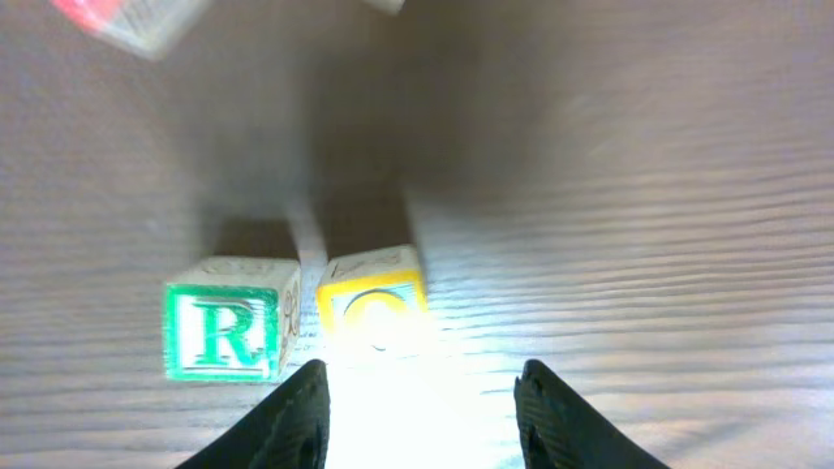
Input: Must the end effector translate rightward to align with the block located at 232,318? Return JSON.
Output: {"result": false}
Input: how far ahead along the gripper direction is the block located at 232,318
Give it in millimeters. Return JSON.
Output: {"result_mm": 21}
